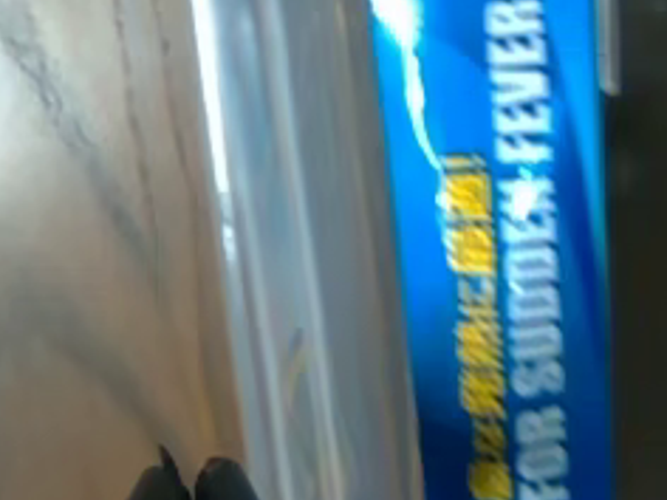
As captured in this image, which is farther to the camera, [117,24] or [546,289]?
[117,24]

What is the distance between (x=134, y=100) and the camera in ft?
0.72

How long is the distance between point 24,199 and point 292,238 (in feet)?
0.23

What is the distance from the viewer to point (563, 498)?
115 mm

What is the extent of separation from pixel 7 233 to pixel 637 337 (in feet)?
0.51

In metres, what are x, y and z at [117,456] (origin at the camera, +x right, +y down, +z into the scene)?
(-0.058, 0.055, 0.240)

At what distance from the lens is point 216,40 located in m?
0.21

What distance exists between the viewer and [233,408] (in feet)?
0.77

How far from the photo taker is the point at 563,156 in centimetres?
10.7

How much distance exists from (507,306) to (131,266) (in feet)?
0.45

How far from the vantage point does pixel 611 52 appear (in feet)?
0.67

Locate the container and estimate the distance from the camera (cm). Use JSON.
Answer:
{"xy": [241, 120], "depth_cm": 21.8}

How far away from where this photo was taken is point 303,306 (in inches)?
8.89

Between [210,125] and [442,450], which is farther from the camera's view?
[210,125]

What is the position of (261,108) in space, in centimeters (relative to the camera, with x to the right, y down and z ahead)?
(-1.8, -3.4, 21.7)

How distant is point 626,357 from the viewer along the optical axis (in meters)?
0.22

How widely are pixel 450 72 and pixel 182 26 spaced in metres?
0.12

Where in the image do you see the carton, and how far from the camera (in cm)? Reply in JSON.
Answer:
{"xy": [496, 261], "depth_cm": 11.0}

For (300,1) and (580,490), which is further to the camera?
(300,1)
